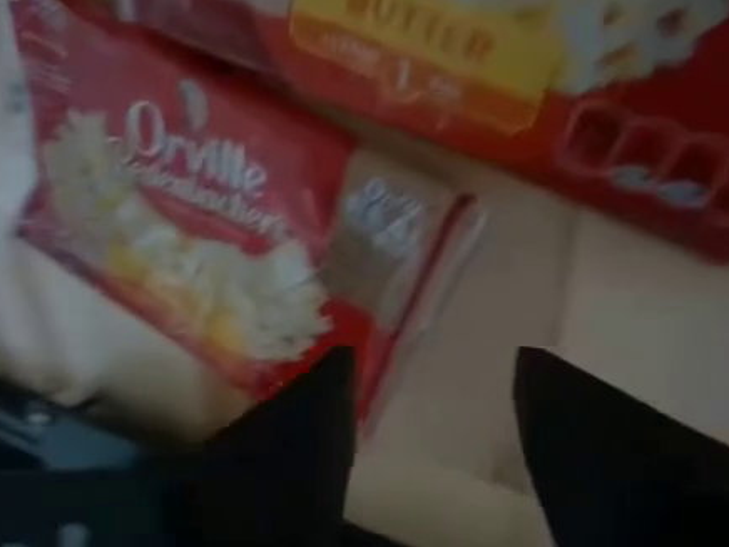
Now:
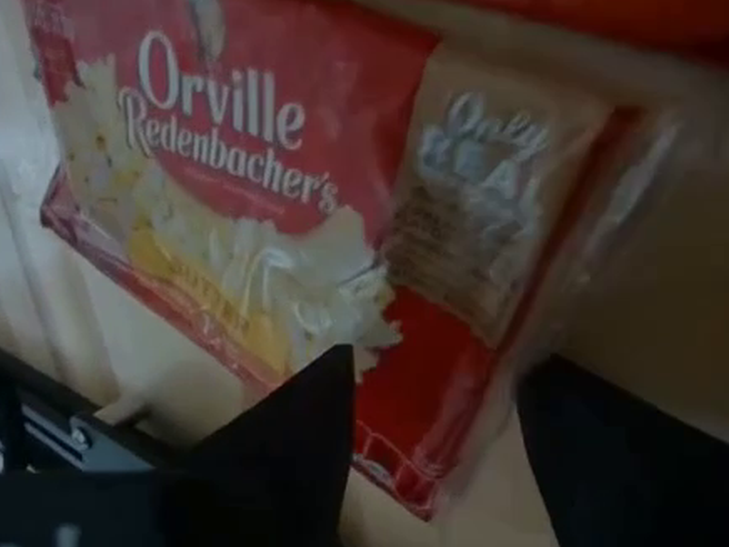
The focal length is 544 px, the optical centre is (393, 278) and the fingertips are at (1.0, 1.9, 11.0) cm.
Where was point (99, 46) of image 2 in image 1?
[92, 103]
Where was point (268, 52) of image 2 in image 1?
[240, 131]
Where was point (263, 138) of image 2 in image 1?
[232, 186]
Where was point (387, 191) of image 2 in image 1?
[322, 231]
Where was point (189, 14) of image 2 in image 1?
[179, 96]
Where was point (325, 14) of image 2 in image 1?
[283, 115]
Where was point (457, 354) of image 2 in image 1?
[368, 337]
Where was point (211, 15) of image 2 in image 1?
[197, 101]
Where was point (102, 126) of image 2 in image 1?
[89, 162]
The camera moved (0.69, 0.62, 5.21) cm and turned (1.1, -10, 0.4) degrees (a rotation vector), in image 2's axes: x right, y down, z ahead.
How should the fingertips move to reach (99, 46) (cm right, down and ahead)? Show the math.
In image 1: (92, 103)
Lens distortion: small
Corrected for the turn = (92, 103) rotated by (-1.1, 10, -0.4) degrees = (206, 129)
Parallax in x = 206 - 99 = 107 px
Pixels from centre = 206 - 393 = -187 px
Depth = (focal length · move right - pixels from centre · move ahead) / parallax = (544 · 0.69 - (-187) · 5.21) / 107 = (375.36 - (-974.27)) / 107 = 1349.63 / 107 = 12.6 cm
Right of the camera ≈ -6.9 cm
Down from the camera ≈ -5.5 cm
From the fingertips = (right, down, depth) - fingertips = (-6.9, -5.5, 12.6) - (1.0, 1.9, 11.0) = (-7.9, -7.4, 1.6) cm
If I closed now, would that point be between the fingertips? no
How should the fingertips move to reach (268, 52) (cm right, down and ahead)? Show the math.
In image 1: (240, 131)
Lens distortion: small
Corrected for the turn = (240, 131) rotated by (-1.1, 10, -0.4) degrees = (338, 147)
Parallax in y = 147 - 52 = 95 px
Pixels from centre = 147 - 278 = -131 px
Depth = (focal length · move down - pixels from centre · move ahead) / parallax = (544 · 0.62 - (-131) · 5.21) / 95 = (337.28 - (-682.51)) / 95 = 1019.79 / 95 = 10.7 cm
Right of the camera = (x - centre x) · depth / focal length = (268 - 393) · 10.7 / 544 = -2.5 cm
Down from the camera = (y - centre y) · depth / focal length = (52 - 278) · 10.7 / 544 = -4.4 cm
From the fingertips = (right, down, depth) - fingertips = (-2.5, -4.4, 10.7) - (1.0, 1.9, 11.0) = (-3.5, -6.3, -0.3) cm
If I closed now, would that point be between the fingertips? no
